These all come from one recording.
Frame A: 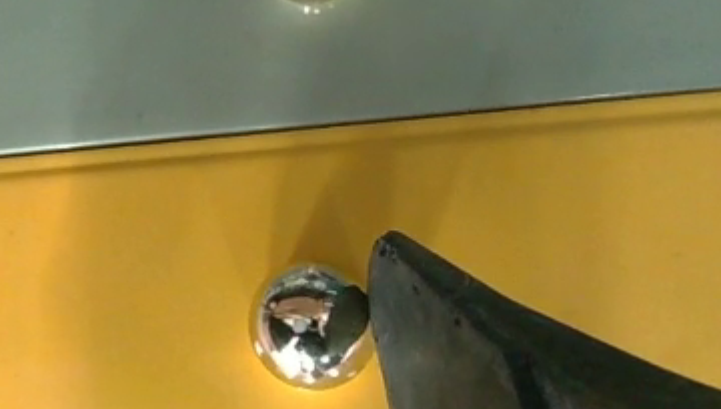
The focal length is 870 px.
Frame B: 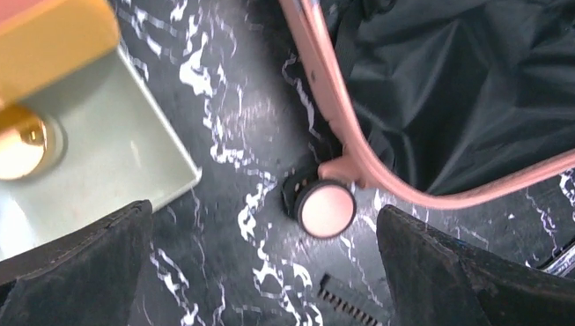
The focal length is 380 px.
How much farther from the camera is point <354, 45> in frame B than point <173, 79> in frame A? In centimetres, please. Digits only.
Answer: 18.3
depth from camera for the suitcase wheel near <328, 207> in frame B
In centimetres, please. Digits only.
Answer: 32.4
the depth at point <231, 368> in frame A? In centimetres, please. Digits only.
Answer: 16.5
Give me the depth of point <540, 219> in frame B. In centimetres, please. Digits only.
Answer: 42.0
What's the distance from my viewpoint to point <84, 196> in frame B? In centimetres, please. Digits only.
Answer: 32.3
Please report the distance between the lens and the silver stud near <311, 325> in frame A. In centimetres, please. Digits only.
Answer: 15.4
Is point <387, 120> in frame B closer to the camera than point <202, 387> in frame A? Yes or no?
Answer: no
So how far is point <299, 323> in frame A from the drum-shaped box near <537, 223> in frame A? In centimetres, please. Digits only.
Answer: 4.6
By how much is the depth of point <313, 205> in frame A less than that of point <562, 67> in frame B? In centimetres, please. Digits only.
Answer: 19.3
